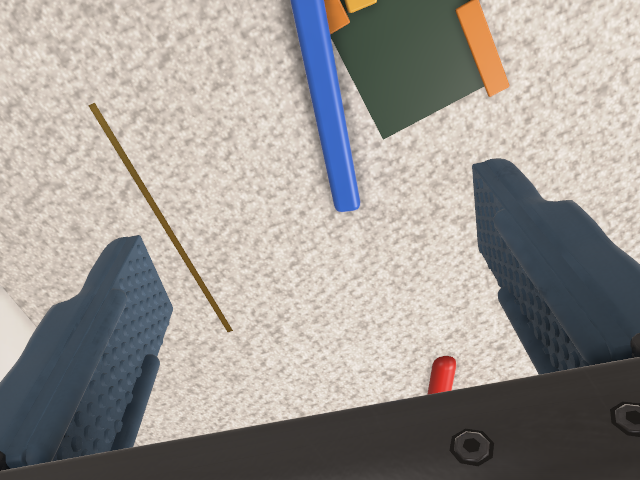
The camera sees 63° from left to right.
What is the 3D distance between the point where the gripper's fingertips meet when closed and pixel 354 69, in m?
0.150

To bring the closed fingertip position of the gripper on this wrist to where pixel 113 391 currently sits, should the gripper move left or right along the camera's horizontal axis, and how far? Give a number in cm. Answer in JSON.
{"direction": "left", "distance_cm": 4.4}

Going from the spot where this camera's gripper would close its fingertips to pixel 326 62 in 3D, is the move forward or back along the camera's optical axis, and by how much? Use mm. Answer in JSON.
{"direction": "forward", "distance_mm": 107}

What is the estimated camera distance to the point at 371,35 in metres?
0.265

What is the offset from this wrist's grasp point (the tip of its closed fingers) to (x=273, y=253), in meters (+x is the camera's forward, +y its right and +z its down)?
(0.174, -0.027, 0.008)

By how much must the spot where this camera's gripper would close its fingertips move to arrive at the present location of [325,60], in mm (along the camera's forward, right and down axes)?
(107, 5, -90)

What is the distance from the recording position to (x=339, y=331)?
0.361m

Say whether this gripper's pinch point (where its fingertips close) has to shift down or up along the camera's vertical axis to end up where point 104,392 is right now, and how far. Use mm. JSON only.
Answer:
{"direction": "down", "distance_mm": 33}

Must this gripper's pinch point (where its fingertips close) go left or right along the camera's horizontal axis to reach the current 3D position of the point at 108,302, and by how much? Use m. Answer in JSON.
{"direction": "left", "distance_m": 0.047}

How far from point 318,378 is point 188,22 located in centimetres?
25.1

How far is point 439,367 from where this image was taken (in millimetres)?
374

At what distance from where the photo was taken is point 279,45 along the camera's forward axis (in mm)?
266

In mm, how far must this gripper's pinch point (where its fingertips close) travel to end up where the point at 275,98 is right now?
148

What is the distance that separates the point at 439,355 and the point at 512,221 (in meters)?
0.278

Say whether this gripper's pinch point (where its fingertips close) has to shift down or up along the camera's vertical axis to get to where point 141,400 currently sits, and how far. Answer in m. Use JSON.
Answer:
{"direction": "down", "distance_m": 0.038}

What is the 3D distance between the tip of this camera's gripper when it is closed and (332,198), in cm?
15.7

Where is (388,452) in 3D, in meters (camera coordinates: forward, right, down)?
(0.060, 0.008, 0.024)

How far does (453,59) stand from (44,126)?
0.221 metres

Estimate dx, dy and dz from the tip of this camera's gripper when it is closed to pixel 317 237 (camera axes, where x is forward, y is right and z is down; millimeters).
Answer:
(169, 1, -2)

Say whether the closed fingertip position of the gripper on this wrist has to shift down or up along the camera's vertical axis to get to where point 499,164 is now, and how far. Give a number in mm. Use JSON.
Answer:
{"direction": "up", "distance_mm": 20}
